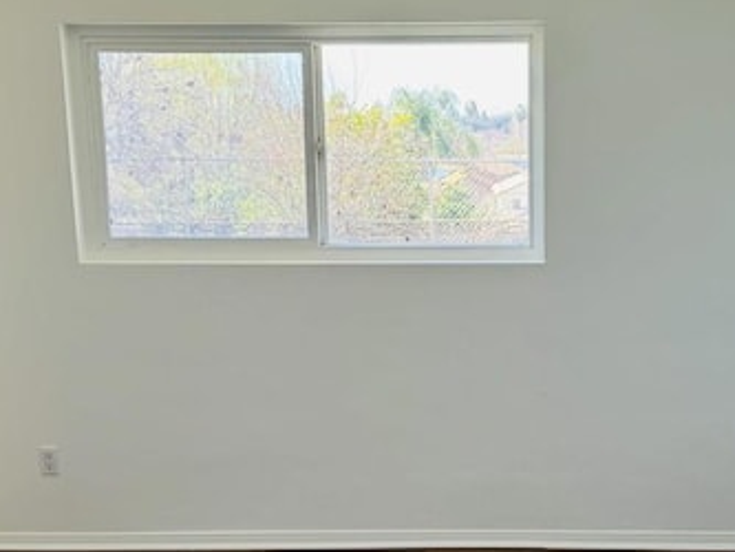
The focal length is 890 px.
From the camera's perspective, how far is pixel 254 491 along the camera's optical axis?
11.9 ft

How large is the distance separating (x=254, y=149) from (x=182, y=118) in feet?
1.00

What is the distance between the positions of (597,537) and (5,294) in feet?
8.21

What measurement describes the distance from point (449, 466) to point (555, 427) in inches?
17.8

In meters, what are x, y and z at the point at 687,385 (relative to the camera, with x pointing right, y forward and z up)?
(1.24, 3.31, -0.42)

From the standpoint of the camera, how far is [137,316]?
360 cm

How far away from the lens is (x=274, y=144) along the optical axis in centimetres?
354

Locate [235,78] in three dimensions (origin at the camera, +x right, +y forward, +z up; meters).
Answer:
(-0.49, 3.55, 0.75)

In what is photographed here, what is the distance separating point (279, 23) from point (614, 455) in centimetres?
209

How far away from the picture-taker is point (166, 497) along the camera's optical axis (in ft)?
12.1

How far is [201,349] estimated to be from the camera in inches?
141

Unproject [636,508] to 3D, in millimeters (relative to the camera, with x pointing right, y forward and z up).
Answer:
(1071, 3397, -930)

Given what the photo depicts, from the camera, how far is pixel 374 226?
139 inches

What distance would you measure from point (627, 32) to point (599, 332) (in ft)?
3.68

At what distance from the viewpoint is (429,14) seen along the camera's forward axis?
3.31m

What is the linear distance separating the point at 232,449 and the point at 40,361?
81cm

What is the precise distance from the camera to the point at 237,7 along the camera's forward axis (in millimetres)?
3421

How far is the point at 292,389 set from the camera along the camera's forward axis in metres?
3.56
